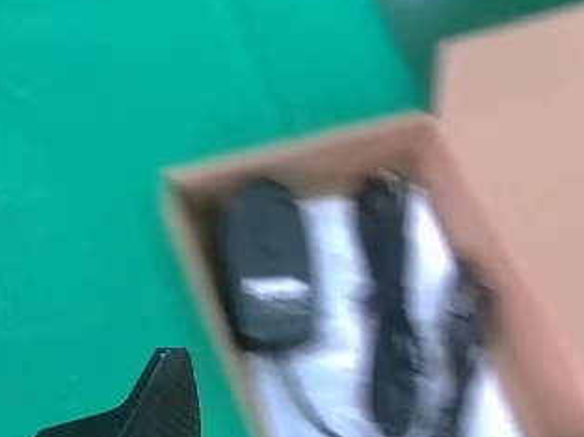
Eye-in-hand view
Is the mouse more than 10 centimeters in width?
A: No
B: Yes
A
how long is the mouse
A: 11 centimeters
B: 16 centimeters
A
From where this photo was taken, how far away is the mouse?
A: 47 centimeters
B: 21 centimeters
A
